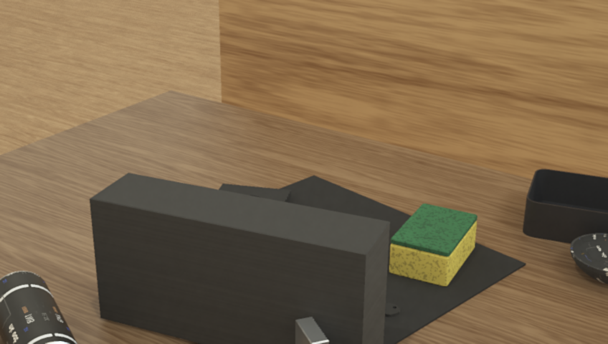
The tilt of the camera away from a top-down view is 67 degrees.
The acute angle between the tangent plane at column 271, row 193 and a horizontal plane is 0 degrees.
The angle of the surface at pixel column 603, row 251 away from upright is 47 degrees.
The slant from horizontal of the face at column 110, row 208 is 90 degrees.
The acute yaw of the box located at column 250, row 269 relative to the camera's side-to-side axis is 22 degrees.
